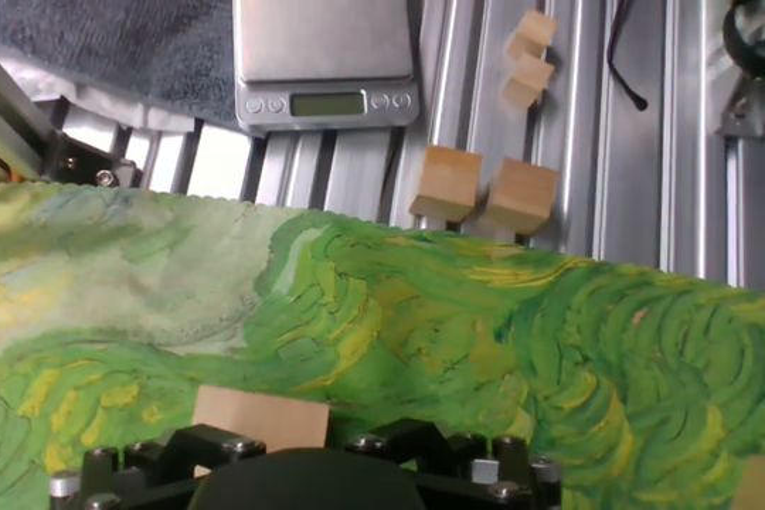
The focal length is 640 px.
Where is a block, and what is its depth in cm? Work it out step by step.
Location: (451, 167)
Endpoints: (440, 217), (456, 151)
Size in the image = √((456 - 440)² + (217 - 151)²) = 68 px
Real size ≈ 3.8 cm
Distance = focal length · real size / size in the image = 640 · 3.8 / 68 = 35.8 cm
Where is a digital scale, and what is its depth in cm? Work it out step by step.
Location: (326, 71)
Endpoints: (236, 66), (413, 62)
Size in the image = √((413 - 236)² + (66 - 62)²) = 177 px
Real size ≈ 10.3 cm
Distance = focal length · real size / size in the image = 640 · 10.3 / 177 = 37.2 cm
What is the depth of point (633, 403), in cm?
34.6
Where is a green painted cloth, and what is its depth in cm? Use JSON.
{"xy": [64, 302], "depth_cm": 34.8}
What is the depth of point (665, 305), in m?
0.362
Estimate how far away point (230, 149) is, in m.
0.381
